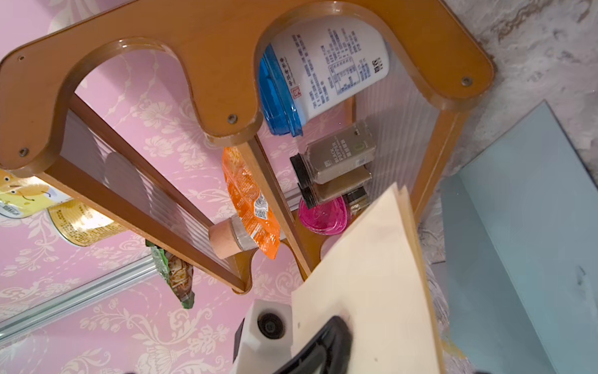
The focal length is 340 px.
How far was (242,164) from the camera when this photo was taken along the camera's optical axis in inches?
15.12

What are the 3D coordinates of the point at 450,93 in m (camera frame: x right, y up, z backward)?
(0.088, 0.050, -0.196)

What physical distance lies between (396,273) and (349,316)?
0.034 metres

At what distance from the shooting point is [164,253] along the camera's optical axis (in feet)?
1.304

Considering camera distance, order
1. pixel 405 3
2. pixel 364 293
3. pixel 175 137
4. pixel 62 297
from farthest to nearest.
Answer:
pixel 62 297
pixel 175 137
pixel 405 3
pixel 364 293

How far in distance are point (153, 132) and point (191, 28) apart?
292mm

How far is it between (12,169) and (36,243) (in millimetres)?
499

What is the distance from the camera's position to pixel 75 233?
32.5 centimetres

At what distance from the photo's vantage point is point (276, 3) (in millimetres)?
245

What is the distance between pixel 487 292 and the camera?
0.850 feet

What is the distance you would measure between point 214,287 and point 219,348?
0.123 m

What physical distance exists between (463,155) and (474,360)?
147 millimetres

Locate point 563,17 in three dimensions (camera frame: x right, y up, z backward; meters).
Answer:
(0.117, 0.070, -0.151)

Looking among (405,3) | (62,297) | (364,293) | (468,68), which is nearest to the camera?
(364,293)

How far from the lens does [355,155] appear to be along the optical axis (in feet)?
1.365

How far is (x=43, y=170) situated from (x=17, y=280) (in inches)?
24.74

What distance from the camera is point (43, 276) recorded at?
0.710m

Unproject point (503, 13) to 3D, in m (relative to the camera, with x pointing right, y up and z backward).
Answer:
(0.109, 0.086, -0.182)

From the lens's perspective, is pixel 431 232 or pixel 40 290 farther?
pixel 40 290

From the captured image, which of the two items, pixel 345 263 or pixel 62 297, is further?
pixel 62 297

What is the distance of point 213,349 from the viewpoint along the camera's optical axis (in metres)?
0.727

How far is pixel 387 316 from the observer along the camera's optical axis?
12.3 centimetres
